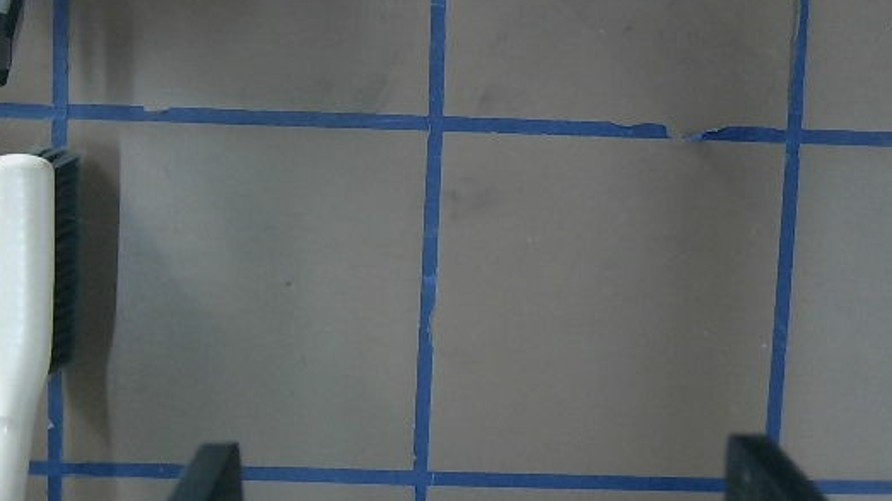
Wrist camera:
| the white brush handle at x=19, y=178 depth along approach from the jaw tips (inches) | 12.0 |
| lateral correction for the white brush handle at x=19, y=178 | left |
